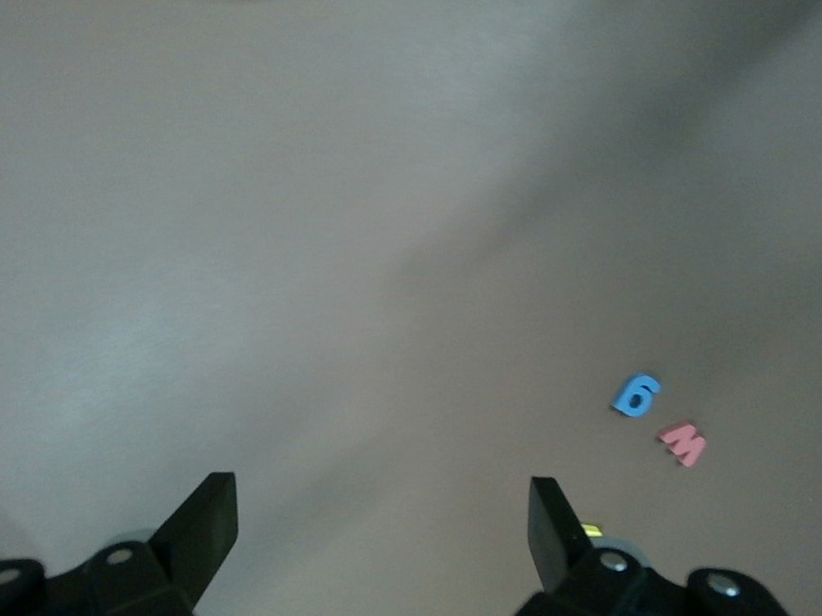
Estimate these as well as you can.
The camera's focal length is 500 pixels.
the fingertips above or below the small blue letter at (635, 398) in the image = below
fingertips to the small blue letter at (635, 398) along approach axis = 21 centimeters
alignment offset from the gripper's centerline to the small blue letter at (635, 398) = 18 centimeters right, 2 centimeters down
